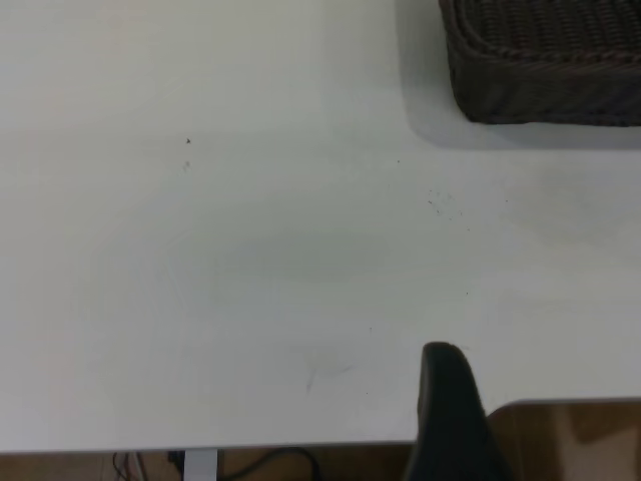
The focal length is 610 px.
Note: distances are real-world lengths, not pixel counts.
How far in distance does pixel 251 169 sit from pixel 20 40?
0.227 m

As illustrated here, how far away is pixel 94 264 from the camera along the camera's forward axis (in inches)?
17.39

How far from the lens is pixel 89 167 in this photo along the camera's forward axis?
471mm

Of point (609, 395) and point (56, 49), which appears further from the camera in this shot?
point (56, 49)

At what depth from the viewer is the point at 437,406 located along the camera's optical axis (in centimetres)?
9.9

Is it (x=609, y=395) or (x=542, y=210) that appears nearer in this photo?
(x=609, y=395)

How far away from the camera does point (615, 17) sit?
537 mm

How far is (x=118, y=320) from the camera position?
1.400 ft

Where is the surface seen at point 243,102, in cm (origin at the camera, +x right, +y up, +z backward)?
(-6.8, 11.9, -50.2)

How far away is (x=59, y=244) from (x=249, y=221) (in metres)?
0.136

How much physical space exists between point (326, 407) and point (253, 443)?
2.06 inches

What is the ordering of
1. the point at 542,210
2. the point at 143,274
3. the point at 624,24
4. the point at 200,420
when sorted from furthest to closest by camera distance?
the point at 624,24 → the point at 542,210 → the point at 143,274 → the point at 200,420

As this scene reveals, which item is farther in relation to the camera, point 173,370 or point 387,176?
point 387,176

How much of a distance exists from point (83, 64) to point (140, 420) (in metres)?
0.293

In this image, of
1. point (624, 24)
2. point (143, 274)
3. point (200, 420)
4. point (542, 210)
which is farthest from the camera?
point (624, 24)

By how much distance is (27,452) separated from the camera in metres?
0.395

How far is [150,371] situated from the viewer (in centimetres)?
41.5

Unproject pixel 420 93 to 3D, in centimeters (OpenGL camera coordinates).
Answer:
(7.8, 12.9, -51.6)

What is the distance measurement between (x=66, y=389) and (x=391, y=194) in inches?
10.55

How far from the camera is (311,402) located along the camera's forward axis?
0.413 meters

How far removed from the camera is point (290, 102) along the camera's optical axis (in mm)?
505

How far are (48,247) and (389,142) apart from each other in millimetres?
269

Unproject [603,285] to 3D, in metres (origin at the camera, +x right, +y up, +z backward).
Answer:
(0.204, -0.028, -0.457)
